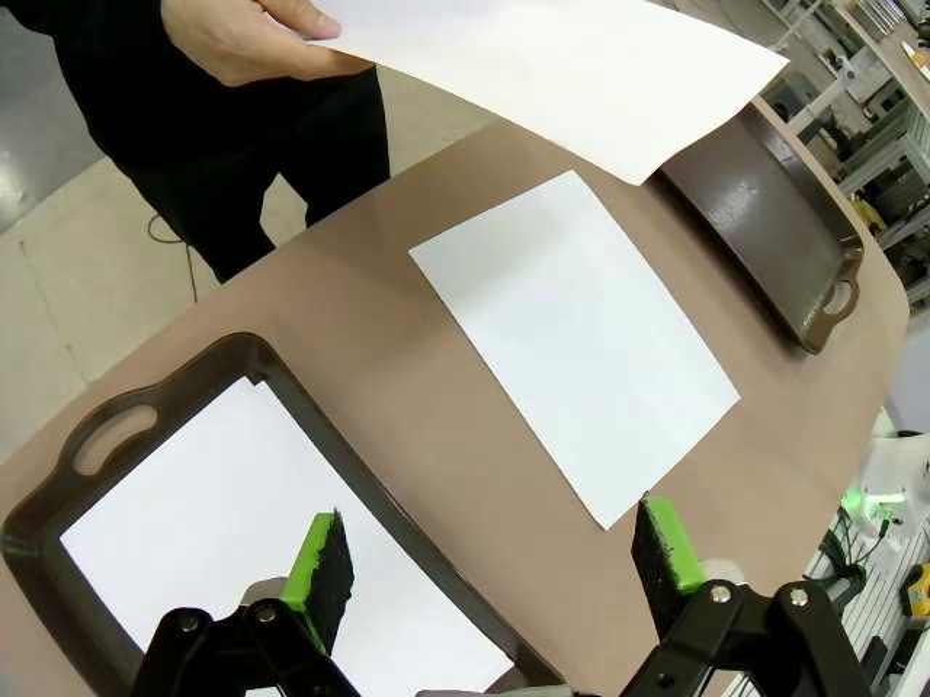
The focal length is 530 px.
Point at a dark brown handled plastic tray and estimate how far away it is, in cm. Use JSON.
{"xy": [79, 620], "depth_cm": 28.7}
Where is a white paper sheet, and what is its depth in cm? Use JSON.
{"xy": [567, 312], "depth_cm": 47.2}
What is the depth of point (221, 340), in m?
0.362
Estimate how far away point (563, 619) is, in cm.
39.0
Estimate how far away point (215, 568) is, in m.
0.333
